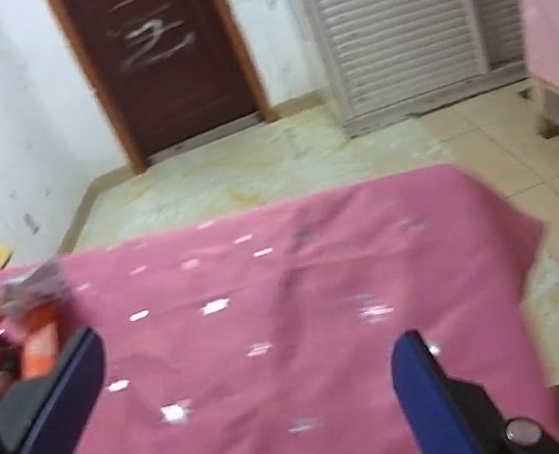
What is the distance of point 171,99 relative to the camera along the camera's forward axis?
8.530 ft

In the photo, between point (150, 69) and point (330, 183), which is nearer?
point (330, 183)

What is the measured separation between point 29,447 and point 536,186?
162.5cm

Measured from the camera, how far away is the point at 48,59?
7.554 ft

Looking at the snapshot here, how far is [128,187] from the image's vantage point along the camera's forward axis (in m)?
2.629

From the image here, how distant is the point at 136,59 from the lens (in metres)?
2.454

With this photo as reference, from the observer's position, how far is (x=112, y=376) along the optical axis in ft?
0.850

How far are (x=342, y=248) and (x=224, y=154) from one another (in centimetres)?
229.0

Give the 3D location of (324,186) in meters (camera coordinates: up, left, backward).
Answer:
(0.165, -0.182, -1.892)

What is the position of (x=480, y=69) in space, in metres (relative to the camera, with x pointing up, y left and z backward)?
(0.749, -0.974, -2.028)

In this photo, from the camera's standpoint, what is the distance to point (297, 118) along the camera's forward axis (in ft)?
8.479

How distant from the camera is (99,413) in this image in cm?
23.6

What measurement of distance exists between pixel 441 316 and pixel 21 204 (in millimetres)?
2102

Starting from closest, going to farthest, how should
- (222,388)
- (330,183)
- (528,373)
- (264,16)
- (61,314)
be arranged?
(528,373) < (222,388) < (61,314) < (330,183) < (264,16)

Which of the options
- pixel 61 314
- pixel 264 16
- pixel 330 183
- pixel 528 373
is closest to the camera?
pixel 528 373

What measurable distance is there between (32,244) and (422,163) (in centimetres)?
169.0

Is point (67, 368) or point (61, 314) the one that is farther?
point (61, 314)

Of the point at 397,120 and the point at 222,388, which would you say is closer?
the point at 222,388

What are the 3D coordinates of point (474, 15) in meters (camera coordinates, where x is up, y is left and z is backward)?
(0.959, -0.907, -1.874)

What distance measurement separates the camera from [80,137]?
258.0 centimetres

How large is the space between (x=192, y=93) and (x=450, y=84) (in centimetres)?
142.2

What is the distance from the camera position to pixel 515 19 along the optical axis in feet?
6.366

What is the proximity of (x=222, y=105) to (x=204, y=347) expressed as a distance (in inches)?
100.06
